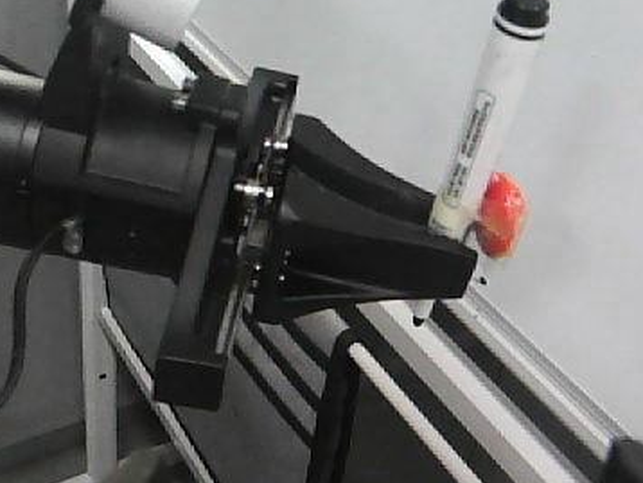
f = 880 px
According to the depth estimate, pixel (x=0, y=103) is 26.9 cm from the camera.
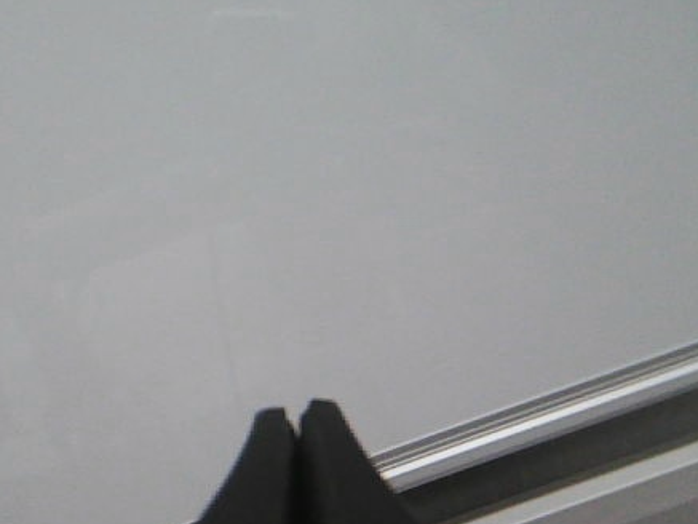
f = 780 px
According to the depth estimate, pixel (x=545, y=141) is 31.7 cm from the camera.
